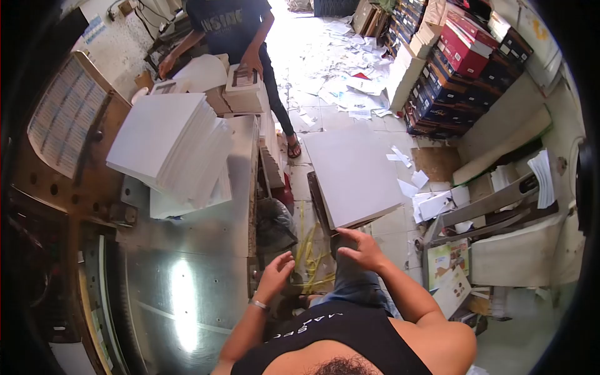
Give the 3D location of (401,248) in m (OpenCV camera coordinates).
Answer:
(0.740, 0.424, 1.153)

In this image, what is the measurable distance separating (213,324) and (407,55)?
1.756m

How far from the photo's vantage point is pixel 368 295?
0.472 meters

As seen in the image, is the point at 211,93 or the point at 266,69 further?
the point at 266,69

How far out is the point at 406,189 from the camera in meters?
1.288

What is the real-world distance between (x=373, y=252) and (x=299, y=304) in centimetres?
91.3

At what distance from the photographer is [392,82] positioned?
1.371 meters

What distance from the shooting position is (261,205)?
1.073 metres

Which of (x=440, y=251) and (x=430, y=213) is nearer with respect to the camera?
(x=440, y=251)

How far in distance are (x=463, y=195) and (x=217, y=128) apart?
163.3 centimetres

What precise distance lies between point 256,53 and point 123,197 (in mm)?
781

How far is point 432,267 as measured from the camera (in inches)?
36.94

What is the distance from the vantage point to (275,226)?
1.087 m

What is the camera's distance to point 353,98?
1.520 m

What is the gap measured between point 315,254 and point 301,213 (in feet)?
0.978

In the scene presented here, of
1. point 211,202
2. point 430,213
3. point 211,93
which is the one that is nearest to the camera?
point 211,202

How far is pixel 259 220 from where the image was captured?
1070 mm

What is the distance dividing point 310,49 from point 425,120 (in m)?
1.362

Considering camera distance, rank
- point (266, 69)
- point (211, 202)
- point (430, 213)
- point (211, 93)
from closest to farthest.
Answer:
point (211, 202)
point (211, 93)
point (266, 69)
point (430, 213)

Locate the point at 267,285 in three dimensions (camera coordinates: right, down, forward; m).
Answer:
(-0.070, 0.250, 0.449)

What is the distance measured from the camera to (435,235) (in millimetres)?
1013

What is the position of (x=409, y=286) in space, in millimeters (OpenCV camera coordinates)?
(257, 223, 338)
